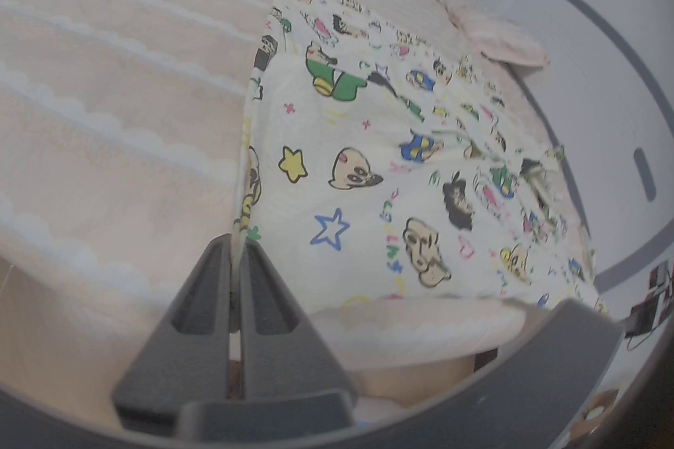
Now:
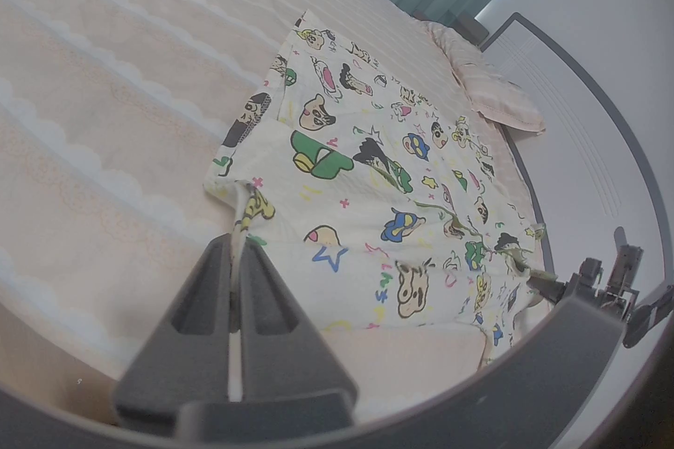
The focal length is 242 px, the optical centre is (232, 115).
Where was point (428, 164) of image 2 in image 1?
[436, 96]
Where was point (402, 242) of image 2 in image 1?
[424, 163]
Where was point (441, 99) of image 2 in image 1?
[440, 41]
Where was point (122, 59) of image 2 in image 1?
[125, 37]
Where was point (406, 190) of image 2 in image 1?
[419, 118]
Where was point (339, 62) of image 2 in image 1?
[330, 13]
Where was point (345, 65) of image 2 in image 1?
[336, 16]
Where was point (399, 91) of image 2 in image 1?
[395, 35]
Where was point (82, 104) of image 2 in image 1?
[95, 78]
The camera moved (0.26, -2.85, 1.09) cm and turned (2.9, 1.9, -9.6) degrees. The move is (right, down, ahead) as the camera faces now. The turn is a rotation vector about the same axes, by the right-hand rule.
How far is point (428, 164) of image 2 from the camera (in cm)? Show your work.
Match in image 1: (436, 96)
Lens distortion: too large to triangulate
Estimated depth: about 26.5 cm
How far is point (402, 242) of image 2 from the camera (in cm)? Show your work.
Match in image 1: (424, 163)
Lens distortion: too large to triangulate
Estimated depth: about 14.7 cm
